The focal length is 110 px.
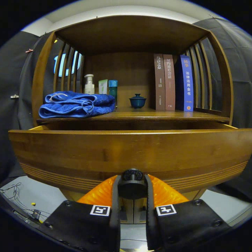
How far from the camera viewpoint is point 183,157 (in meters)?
0.141

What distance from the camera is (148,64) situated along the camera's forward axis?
50.7cm

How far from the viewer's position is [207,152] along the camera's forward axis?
0.450 ft

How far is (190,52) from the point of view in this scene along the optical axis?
35.3 cm

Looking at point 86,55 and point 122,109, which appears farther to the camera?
point 86,55

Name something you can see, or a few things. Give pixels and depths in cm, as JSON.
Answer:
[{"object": "blue towel", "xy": [77, 104], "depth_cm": 23.5}]

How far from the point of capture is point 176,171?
0.147 meters

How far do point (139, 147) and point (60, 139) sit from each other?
0.360ft

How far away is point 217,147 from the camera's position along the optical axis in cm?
13.4

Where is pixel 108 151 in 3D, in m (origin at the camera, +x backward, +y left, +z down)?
(-0.144, 0.023, 0.039)

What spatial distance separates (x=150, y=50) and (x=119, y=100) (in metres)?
0.358

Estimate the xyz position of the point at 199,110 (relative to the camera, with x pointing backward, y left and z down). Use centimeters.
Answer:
(-37.2, -28.1, -7.2)

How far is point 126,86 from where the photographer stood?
0.539m

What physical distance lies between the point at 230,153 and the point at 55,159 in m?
0.300

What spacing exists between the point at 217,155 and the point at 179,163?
2.82 inches

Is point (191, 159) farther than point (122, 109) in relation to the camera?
No

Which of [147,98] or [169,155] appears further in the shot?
[147,98]

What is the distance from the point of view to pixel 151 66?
0.508 m
